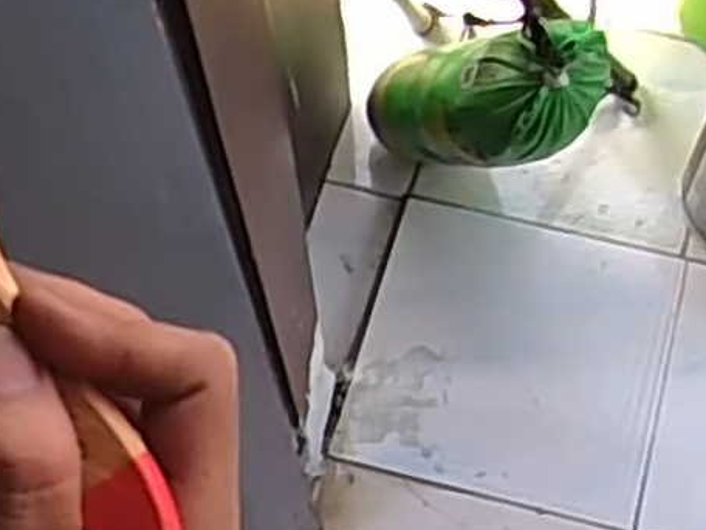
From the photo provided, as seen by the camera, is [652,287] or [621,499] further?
[652,287]

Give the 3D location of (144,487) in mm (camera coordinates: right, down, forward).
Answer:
(-44, 47, 234)

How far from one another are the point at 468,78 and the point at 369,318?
0.922 ft

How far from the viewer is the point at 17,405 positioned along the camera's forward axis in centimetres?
22.7

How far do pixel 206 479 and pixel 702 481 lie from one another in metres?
0.86

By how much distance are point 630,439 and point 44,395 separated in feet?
2.88

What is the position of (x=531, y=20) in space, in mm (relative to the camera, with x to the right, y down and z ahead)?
(144, -194, 911)

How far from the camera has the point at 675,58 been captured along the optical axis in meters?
1.32

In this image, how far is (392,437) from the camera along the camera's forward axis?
1055 millimetres

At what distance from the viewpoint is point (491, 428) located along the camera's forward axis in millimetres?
1053

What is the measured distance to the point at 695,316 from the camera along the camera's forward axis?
1.10 meters

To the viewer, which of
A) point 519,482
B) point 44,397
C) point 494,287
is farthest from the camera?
point 494,287

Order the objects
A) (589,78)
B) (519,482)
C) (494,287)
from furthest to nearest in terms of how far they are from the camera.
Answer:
(494,287), (519,482), (589,78)

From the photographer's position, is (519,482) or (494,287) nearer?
(519,482)

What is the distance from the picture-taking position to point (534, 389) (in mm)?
1072

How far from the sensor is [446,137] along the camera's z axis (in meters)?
1.00

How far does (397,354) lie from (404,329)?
2.8 centimetres

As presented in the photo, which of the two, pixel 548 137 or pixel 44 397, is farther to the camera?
pixel 548 137

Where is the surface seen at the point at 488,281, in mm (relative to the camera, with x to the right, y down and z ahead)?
(138, 17, 1131)

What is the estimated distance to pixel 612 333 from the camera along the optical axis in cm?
109.3

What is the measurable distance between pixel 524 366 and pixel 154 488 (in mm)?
877

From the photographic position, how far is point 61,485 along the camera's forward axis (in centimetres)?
22.3

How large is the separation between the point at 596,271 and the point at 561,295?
0.144 ft
